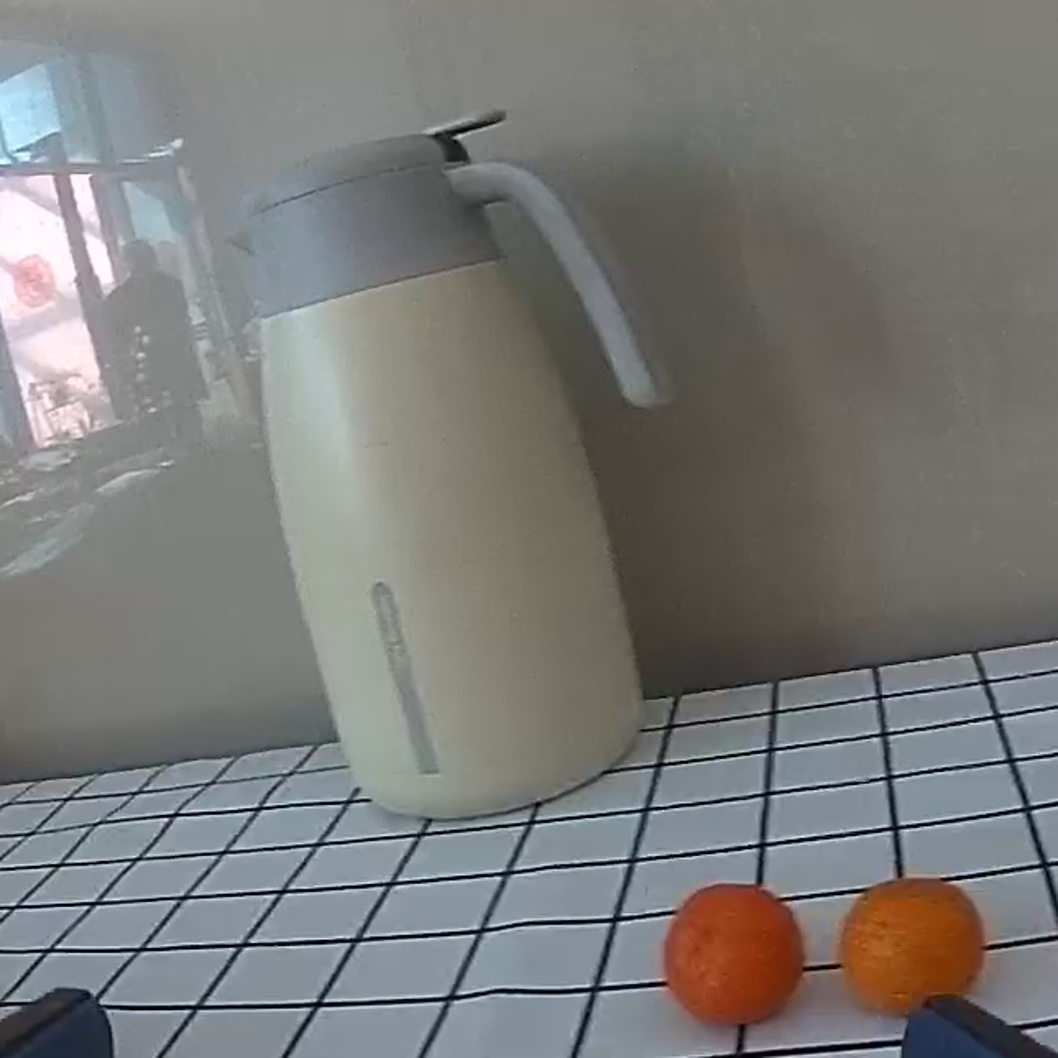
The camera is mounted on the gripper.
Turn the photo upside down with a half-turn. Is the cream thermos jug at <436, 492> then to the left or right of the round orange at <736, 952>?
Answer: right
In top-left-origin pixel coordinates, would checking whether the y of the round orange at <736, 952> exceeds the y of the cream thermos jug at <436, 492> return true?
Answer: yes
If this photo were mirrored by mistake, on which side of the round orange at <736, 952> would the cream thermos jug at <436, 492> appear, left or right?
Answer: right
Starting a slow upward pan at the bottom of the picture, which would a viewer see before the other: the cream thermos jug at <436, 492> or the round orange at <736, 952>?
Answer: the round orange
